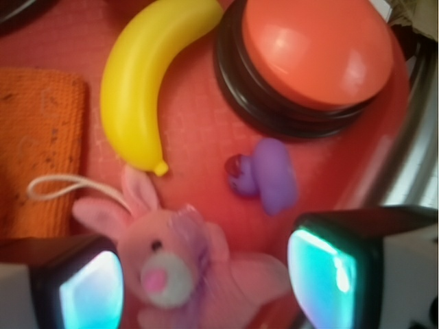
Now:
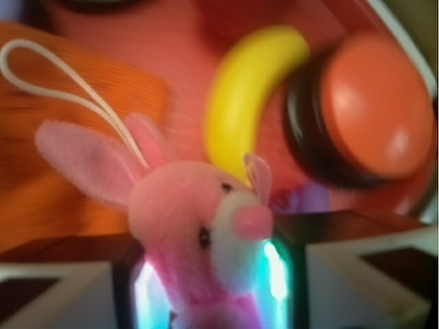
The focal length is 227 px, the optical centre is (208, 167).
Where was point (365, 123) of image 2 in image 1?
[305, 56]
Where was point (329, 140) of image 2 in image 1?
[269, 87]
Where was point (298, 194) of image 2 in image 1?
[249, 156]
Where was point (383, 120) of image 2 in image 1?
[326, 48]
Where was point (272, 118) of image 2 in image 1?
[209, 85]
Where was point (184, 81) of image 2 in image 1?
[99, 68]
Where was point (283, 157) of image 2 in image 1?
[232, 125]
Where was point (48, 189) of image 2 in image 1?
out of view
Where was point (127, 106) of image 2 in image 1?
[37, 110]
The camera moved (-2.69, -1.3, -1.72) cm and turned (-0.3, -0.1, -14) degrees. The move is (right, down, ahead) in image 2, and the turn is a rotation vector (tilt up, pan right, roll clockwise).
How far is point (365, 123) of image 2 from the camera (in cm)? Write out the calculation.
In image 1: (305, 56)
Lens distortion: too large to triangulate
Estimated depth ≈ 10.4 cm
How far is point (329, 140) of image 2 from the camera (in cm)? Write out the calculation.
In image 1: (269, 87)
Lens distortion: small
Corrected for the turn = (269, 87) rotated by (0.3, 0.1, 14) degrees = (287, 103)
Parallax in x = 287 − 329 = -42 px
Pixels from centre = 287 − 208 = 79 px
Depth = (focal length × move right − pixels from centre × move ahead) ÷ parallax = (227 × (-2.69) − 79 × (-1.72)) ÷ (-42) = (-610.63 − (-135.88)) ÷ (-42) = -474.75 ÷ (-42) = 11.3 cm
